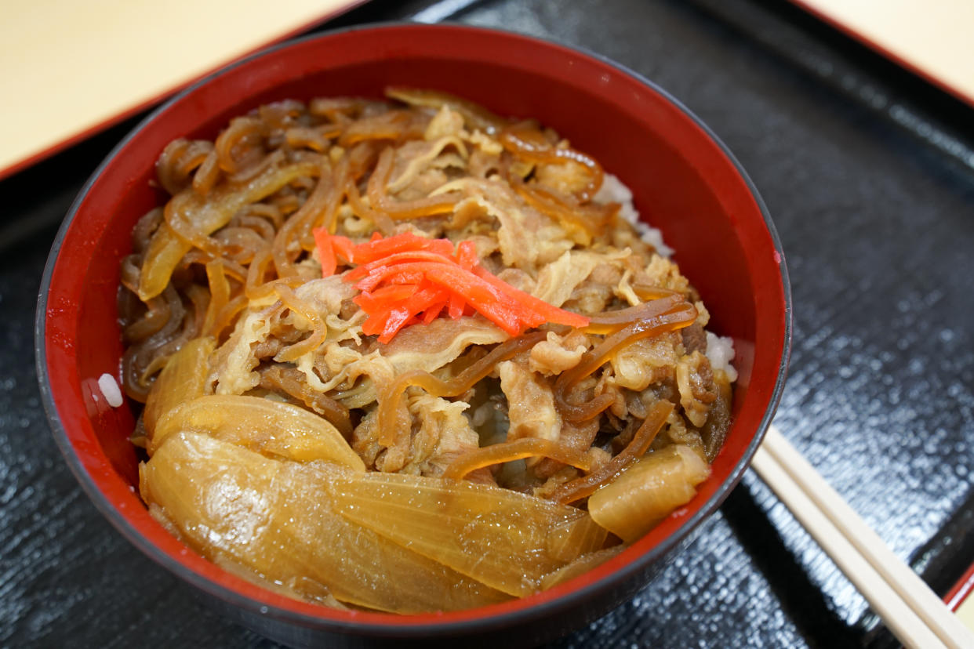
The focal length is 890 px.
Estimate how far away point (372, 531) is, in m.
0.197
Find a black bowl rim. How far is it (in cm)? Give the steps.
Position in the image: (461, 623)
Edges: (45, 407), (782, 389)
Size in the image = √((782 - 45)² + (407 - 389)²) = 737 px
Actual size ≈ 14.6 cm
Distance from the camera = focal length × actual size / size in the image = 890 × 14.6 / 737 = 17.6 cm
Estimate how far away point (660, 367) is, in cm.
22.0
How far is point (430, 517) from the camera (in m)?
0.197
